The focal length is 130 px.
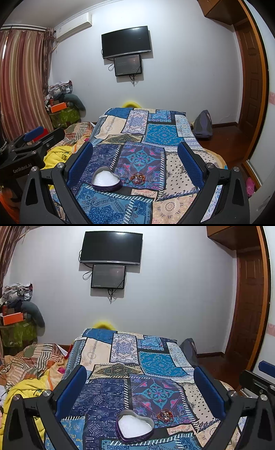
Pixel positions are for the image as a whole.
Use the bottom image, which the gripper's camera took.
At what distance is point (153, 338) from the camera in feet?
3.246

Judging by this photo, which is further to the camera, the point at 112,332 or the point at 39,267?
the point at 39,267

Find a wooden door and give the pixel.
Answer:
(249, 312)

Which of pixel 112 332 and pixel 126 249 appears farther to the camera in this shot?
pixel 126 249

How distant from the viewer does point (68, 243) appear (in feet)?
3.709

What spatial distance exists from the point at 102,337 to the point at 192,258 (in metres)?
1.618

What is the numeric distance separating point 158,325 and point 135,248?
1037mm

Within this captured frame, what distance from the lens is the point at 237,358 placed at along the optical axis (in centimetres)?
161.1

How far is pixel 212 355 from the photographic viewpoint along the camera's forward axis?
6.558 ft

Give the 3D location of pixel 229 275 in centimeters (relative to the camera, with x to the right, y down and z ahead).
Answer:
(159.3, -104.8, 157.4)

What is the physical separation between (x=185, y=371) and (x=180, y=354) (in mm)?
205

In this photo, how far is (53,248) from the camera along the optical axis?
43.57 inches

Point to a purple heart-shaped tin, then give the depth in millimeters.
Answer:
[135,426], 271 millimeters

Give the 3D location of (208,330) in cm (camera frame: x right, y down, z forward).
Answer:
(114.7, -10.2, 183.6)

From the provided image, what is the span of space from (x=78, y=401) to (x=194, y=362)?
153.7cm

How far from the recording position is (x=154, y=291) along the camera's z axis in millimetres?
1520

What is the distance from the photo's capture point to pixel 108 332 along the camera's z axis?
923 mm

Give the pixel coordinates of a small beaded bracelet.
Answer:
[165,415]

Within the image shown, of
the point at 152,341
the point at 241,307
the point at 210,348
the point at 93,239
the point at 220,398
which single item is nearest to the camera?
the point at 220,398

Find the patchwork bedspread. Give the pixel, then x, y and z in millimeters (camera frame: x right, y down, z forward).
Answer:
[154, 362], at (101, 148, 761)

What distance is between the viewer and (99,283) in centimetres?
132.3
